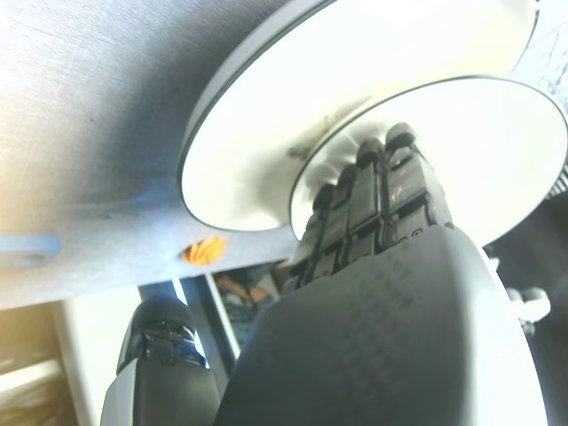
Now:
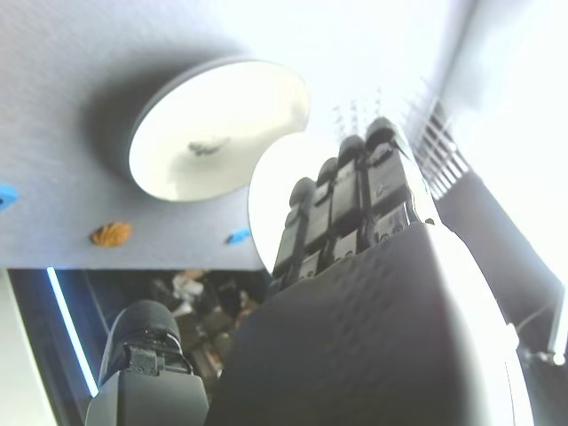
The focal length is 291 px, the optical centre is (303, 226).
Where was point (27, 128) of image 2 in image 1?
[18, 167]
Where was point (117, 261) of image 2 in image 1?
[217, 266]
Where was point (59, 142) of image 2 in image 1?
[85, 174]
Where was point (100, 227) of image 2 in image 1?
[189, 246]
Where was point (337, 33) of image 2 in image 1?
out of view
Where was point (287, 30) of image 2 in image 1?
out of view
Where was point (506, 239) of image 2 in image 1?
out of view
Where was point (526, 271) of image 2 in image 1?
out of view
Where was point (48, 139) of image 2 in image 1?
[64, 175]
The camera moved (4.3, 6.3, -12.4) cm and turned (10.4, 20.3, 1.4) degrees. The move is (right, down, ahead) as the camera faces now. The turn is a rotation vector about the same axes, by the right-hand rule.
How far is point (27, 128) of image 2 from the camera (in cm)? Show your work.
Same point in image 1: (18, 167)
Lens distortion: too large to triangulate
Estimated depth ≈ 19.3 cm
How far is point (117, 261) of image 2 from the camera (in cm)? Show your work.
Same point in image 1: (217, 266)
Lens distortion: small
With the camera's turn undone = (217, 266) rotated by (-10.4, -20.3, -1.4) degrees = (79, 341)
Shift in y = 341 − 261 = 80 px
Pixels from centre = 341 − 226 = 115 px
Depth = (focal length × move down − pixels from centre × move ahead) / shift = (291 × 6.3 − 115 × (-12.4)) / 80 = (1833.3 − (-1426)) / 80 = 3259.3 / 80 = 40.7 cm
